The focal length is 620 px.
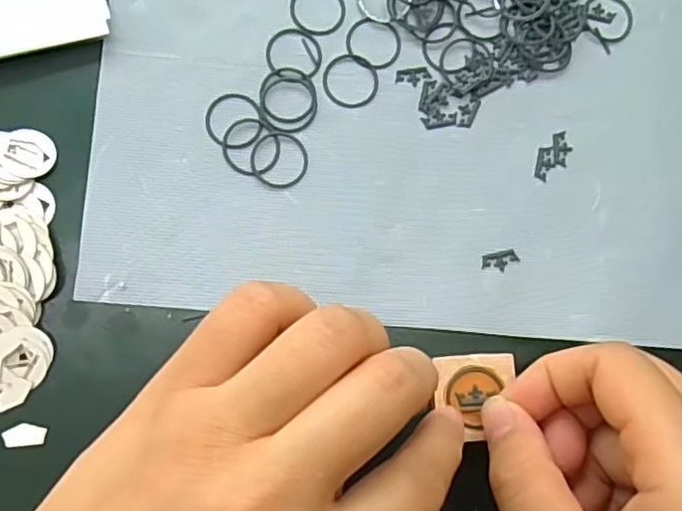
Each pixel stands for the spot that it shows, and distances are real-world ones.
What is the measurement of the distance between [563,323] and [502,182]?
56 mm

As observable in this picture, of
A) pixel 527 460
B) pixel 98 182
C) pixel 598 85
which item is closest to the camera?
pixel 527 460

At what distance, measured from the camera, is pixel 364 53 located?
0.236 m

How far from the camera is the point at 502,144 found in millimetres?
238

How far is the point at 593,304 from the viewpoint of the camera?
0.227 m

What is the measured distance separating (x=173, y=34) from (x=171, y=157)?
46mm

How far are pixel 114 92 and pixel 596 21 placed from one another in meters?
0.186

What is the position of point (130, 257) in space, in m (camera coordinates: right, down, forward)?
(-0.073, 0.001, 0.213)

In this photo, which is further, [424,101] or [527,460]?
[424,101]

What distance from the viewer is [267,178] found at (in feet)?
0.735

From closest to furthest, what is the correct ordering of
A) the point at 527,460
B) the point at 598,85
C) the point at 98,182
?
1. the point at 527,460
2. the point at 98,182
3. the point at 598,85

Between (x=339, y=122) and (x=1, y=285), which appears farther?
(x=339, y=122)

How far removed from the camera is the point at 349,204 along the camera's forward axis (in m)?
0.226

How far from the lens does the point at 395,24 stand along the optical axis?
0.786ft

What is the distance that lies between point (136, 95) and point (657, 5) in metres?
0.206

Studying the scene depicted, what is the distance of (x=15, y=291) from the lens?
0.200 metres

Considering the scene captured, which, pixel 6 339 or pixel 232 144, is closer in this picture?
pixel 6 339

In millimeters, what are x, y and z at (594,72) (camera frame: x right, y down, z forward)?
(98, -71, 246)

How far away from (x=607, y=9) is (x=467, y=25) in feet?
0.190

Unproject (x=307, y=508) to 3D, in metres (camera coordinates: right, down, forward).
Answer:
(-0.007, 0.057, 0.138)

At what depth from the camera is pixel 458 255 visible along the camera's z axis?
0.228 metres

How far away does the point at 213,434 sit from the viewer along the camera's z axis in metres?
0.147

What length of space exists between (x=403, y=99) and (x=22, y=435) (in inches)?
6.99
